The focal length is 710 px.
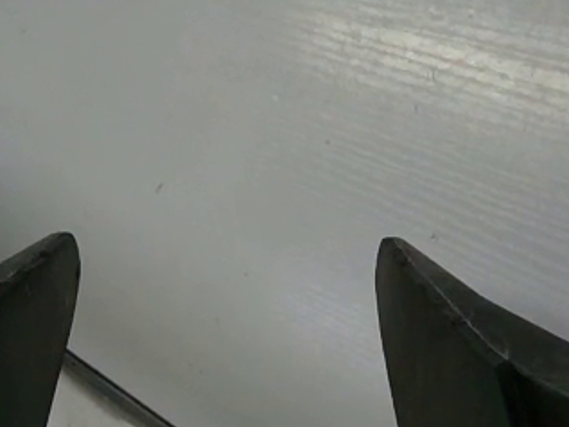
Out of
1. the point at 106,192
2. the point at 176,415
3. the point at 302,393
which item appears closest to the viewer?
the point at 302,393

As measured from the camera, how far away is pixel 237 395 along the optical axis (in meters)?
0.330

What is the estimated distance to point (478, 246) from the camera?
264 millimetres

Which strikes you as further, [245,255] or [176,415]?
[176,415]

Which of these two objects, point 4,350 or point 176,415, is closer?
point 4,350

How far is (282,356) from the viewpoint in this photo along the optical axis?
315mm

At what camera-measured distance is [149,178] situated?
35.8 cm

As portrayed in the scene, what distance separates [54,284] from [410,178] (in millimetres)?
174

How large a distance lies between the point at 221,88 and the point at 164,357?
5.39 inches

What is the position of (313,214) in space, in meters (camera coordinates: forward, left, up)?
(0.303, -0.012, 0.000)

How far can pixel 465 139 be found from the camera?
0.868ft

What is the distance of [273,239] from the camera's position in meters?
0.315

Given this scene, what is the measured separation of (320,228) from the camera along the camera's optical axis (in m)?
0.302

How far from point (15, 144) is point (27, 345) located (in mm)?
333

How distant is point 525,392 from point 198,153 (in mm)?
277

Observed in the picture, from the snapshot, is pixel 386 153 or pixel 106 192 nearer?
pixel 386 153

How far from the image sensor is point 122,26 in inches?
14.42

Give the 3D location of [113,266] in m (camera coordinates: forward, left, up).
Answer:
(0.375, 0.091, -0.028)

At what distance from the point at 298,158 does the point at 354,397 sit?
0.102m

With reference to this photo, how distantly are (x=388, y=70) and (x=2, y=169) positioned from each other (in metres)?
0.264

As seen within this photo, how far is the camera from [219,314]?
33.4 centimetres

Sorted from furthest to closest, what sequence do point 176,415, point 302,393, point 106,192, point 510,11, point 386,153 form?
point 106,192
point 176,415
point 302,393
point 386,153
point 510,11

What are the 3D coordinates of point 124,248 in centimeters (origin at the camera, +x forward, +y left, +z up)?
(37.0, 8.4, -1.8)
